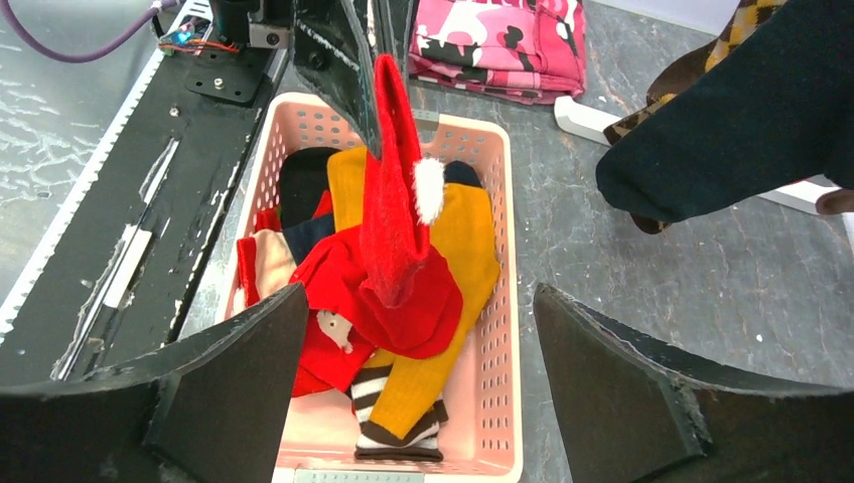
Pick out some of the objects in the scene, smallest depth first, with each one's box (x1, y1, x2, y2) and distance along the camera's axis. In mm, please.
black sock: [596, 0, 854, 222]; 210 mm
brown striped sock: [350, 366, 448, 462]; 324 mm
pink plastic basket: [218, 93, 523, 483]; 346 mm
mustard yellow sock: [327, 148, 501, 439]; 380 mm
black sock: [278, 147, 339, 228]; 396 mm
white bar: [554, 96, 838, 214]; 505 mm
pink camouflage cloth: [409, 0, 586, 104]; 515 mm

